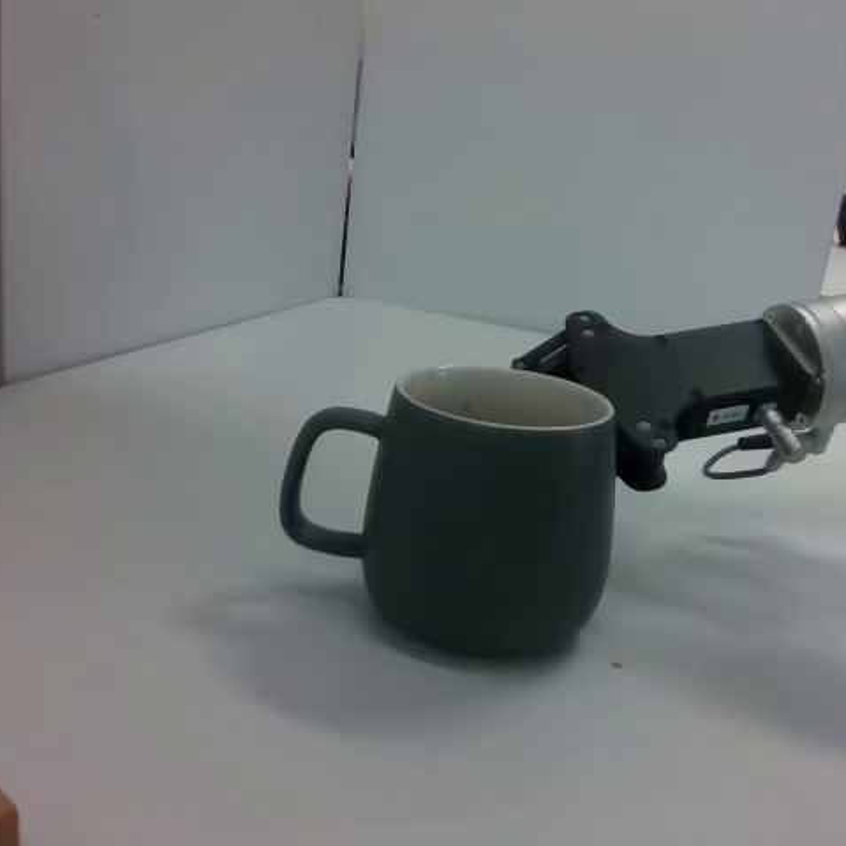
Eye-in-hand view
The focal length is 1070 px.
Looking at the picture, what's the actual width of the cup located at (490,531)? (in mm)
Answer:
124 millimetres
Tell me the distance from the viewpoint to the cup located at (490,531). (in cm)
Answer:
36.0 centimetres
